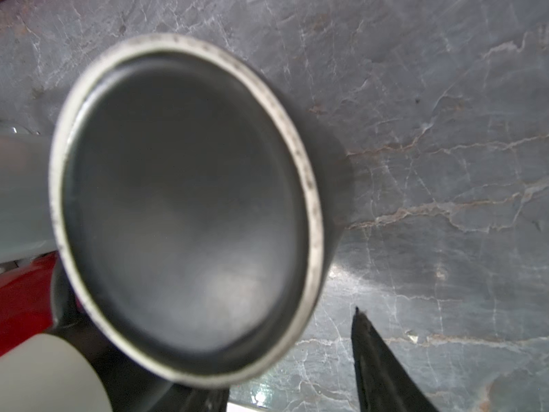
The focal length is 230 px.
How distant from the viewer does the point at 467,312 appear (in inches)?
4.73

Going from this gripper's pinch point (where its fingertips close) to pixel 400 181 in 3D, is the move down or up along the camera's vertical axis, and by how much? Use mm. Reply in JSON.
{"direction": "up", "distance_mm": 60}

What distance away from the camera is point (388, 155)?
0.122 metres

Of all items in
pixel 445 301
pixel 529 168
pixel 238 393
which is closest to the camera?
pixel 529 168

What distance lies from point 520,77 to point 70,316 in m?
0.257

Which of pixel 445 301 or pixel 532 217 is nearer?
pixel 532 217

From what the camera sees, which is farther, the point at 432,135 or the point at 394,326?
the point at 394,326

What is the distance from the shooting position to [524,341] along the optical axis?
0.112 meters

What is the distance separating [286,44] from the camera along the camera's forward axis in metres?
0.132

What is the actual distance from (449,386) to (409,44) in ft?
0.588

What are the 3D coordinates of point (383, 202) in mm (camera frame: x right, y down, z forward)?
(62, -2, 127)

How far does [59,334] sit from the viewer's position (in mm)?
135

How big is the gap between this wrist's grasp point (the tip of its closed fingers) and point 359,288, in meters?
0.064

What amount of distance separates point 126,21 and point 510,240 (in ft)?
0.888

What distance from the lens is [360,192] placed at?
130 millimetres

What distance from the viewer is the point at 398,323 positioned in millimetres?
135

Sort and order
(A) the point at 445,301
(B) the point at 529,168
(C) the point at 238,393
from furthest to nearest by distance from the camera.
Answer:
(C) the point at 238,393 > (A) the point at 445,301 > (B) the point at 529,168

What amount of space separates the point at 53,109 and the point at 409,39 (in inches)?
10.94

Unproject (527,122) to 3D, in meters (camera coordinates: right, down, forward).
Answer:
(0.117, -0.036, 0.097)

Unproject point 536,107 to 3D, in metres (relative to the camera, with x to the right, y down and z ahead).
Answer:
(0.120, -0.042, 0.095)

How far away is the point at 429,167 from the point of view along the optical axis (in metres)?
0.115

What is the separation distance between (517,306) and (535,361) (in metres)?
0.029

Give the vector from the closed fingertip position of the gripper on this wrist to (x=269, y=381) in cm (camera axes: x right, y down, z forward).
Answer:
(-1.0, 7.4, 8.2)

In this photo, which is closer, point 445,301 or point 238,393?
point 445,301

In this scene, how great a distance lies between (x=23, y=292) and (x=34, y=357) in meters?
0.106

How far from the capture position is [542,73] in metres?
0.092

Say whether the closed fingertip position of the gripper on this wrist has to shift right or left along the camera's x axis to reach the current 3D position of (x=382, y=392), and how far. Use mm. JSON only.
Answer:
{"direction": "right", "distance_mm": 27}
